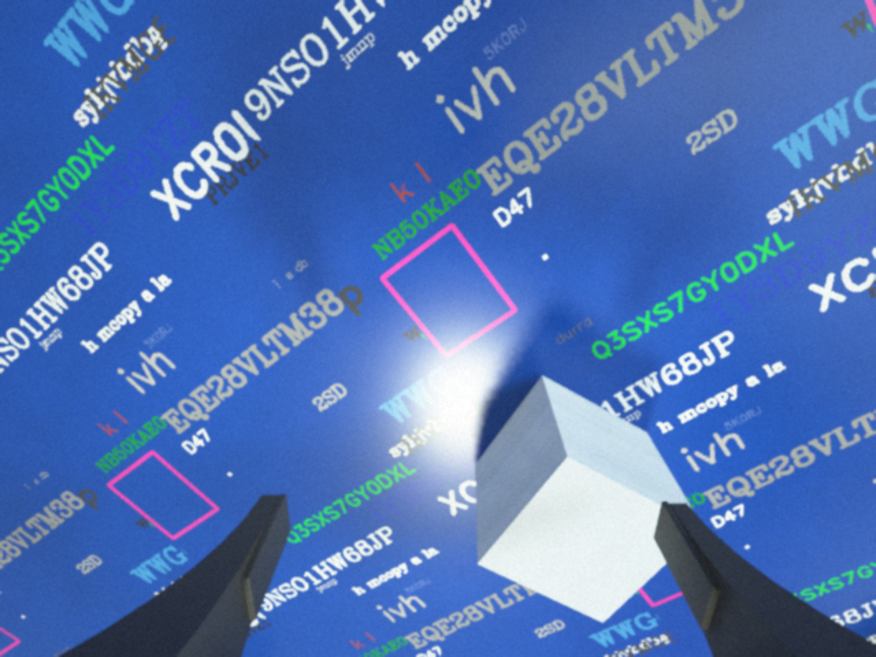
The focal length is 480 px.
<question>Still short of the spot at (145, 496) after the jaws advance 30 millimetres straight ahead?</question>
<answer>Yes</answer>
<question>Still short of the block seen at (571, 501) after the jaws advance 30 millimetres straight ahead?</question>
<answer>No</answer>
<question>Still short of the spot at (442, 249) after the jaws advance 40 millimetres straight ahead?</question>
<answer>Yes</answer>
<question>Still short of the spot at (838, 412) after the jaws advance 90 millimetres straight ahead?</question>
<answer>No</answer>
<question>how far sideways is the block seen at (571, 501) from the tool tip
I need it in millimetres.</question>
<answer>right by 32</answer>
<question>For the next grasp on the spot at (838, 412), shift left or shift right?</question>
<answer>right</answer>
